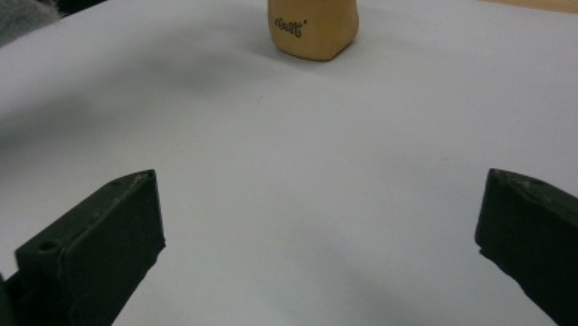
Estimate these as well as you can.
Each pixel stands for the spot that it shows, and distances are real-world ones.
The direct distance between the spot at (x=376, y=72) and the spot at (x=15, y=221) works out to 0.286 meters.
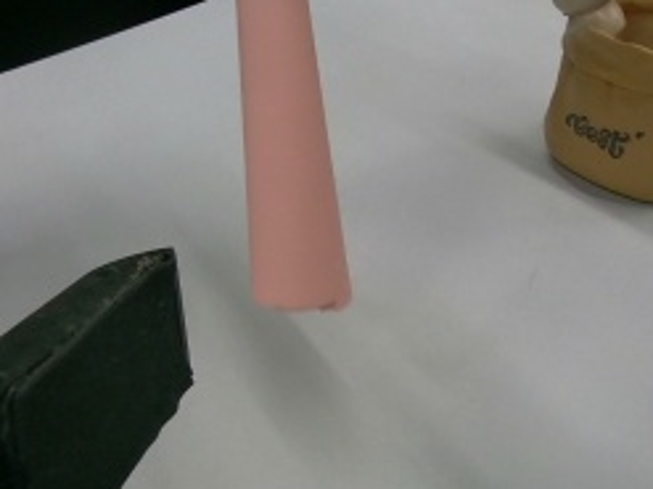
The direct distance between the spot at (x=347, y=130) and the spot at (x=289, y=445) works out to 0.196 meters.
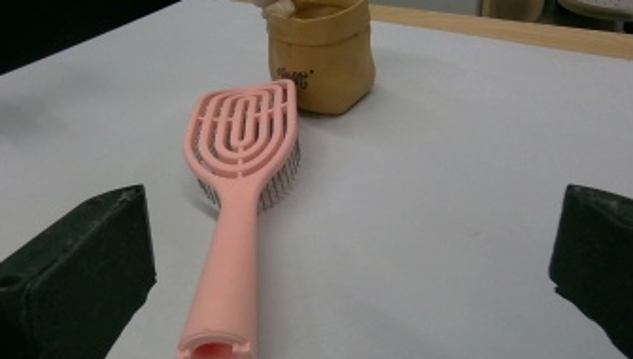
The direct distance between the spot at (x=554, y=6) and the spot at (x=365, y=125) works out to 1.904 meters.
